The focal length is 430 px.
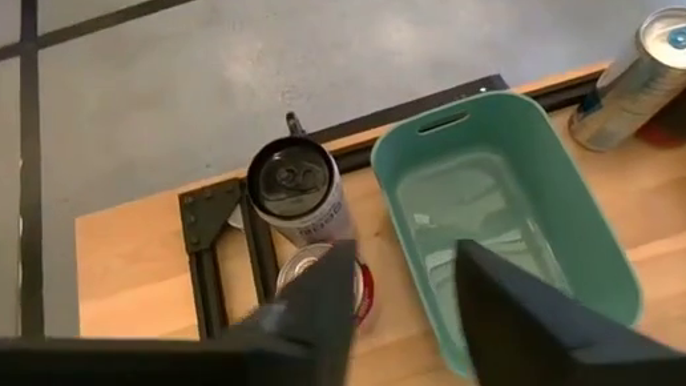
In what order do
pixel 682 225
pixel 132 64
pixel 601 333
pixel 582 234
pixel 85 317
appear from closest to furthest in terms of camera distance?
1. pixel 601 333
2. pixel 582 234
3. pixel 682 225
4. pixel 85 317
5. pixel 132 64

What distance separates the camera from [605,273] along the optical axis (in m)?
0.32

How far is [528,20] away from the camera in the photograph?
56.58 inches

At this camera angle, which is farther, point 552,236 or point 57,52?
point 57,52

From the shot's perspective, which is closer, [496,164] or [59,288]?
[496,164]

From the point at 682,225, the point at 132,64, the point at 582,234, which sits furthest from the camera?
the point at 132,64

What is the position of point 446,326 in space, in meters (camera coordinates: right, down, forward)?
(0.088, 0.114, 0.367)

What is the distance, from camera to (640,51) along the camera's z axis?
0.947ft

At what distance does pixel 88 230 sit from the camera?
17.30 inches

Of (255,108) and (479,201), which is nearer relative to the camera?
(479,201)

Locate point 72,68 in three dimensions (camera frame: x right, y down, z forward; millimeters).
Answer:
(-1012, -466, 1613)

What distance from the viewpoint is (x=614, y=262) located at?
30.4 cm

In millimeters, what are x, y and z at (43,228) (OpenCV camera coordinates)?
(-971, 114, 1409)

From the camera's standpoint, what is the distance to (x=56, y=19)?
170.6 cm

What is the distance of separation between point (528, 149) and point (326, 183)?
0.20 m

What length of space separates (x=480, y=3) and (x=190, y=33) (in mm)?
1058

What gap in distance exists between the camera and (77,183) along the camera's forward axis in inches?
57.00

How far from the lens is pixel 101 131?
1504mm

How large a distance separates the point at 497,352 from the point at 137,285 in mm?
407

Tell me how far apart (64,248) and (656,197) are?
1.54 m

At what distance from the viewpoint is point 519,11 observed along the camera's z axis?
1454mm

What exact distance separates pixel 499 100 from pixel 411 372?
0.781 ft

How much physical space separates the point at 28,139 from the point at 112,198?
43.9cm
